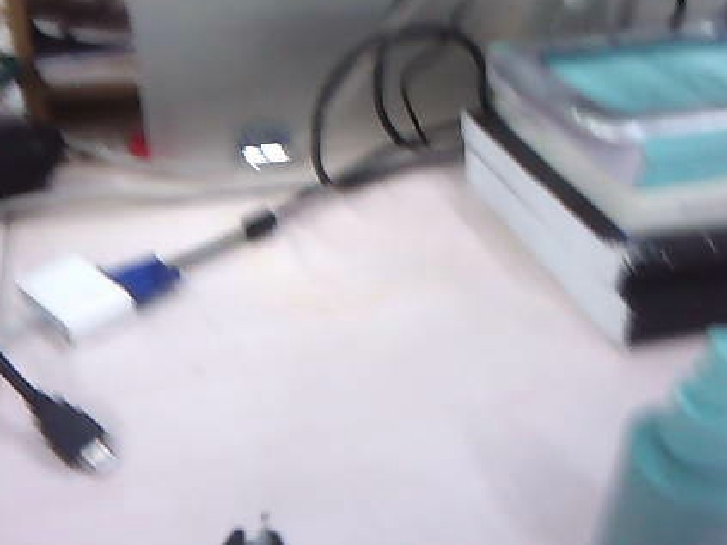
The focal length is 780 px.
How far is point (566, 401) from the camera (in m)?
0.385
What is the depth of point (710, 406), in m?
0.241
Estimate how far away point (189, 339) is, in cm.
42.2
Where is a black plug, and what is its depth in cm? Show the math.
Position in the image: (78, 437)
Opposite edges: (39, 400), (107, 468)
Apparent size = sqrt((107 - 39)^2 + (468 - 400)^2) = 96 px
Real size ≈ 4.4 cm
Distance from the camera = focal length * real size / apparent size = 780 * 4.4 / 96 = 35.8 cm
